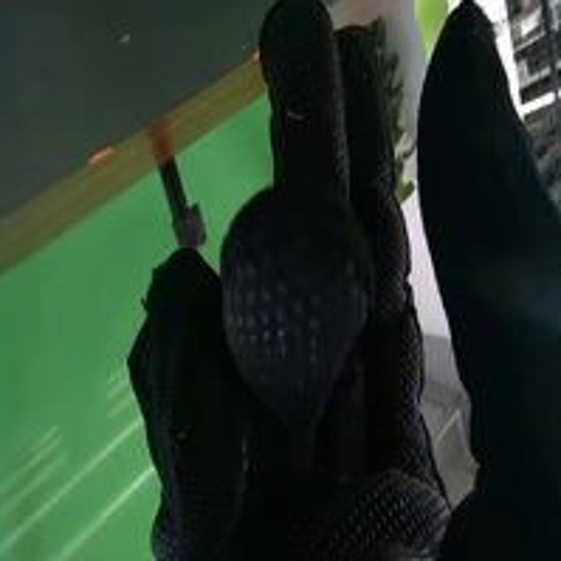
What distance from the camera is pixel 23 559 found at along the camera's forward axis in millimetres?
1066

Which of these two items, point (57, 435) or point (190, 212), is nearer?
point (190, 212)

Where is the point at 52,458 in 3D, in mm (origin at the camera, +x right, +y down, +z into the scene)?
(-772, 339, 1090)

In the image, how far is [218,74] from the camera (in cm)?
28.0

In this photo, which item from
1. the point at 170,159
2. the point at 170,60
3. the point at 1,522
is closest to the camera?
the point at 170,60

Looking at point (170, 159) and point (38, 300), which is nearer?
point (170, 159)

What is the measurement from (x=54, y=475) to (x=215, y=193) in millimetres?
770

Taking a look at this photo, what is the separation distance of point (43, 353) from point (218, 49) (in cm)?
114.4

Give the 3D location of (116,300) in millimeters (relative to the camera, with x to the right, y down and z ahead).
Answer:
(-575, 39, 1137)

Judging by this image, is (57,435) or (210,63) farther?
(57,435)

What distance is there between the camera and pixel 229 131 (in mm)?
1192

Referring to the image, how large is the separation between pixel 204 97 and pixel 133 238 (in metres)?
0.96

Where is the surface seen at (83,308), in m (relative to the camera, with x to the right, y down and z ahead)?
(-0.678, 0.055, 1.110)

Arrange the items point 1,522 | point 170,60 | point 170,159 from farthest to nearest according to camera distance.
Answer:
point 1,522 > point 170,159 > point 170,60

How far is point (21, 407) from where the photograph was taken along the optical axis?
1.06 m

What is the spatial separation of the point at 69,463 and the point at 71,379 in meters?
0.17

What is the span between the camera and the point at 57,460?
3.592 ft

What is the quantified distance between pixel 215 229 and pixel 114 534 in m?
0.71

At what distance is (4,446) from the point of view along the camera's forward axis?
41.21 inches

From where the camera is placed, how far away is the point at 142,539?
1.17 meters

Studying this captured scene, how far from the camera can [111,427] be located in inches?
44.92

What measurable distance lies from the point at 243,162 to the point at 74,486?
34.48 inches

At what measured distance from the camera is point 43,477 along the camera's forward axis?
3.555ft
